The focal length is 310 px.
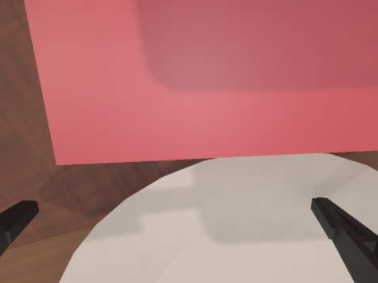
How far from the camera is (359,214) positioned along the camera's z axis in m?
0.128

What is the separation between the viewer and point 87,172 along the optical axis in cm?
13.0

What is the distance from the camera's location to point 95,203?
0.136 m

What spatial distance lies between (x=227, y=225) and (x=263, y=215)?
0.055ft

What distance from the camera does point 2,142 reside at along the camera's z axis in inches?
4.93

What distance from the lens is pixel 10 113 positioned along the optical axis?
0.121 meters

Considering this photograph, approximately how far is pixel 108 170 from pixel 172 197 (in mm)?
31

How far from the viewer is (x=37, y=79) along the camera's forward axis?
0.117 m

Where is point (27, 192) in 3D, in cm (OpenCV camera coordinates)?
(-6.7, 2.1, 13.3)

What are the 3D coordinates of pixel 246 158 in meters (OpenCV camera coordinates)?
(0.022, 0.006, 0.112)

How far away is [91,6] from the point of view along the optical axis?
5.1 centimetres

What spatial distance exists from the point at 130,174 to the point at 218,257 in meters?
0.057

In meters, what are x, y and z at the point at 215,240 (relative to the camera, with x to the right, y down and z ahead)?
(0.012, 0.045, 0.139)

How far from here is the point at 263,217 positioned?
0.134 metres

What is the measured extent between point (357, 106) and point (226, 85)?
2.6 centimetres

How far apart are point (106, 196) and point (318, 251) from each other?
10.2 cm

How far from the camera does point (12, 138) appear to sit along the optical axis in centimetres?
12.5
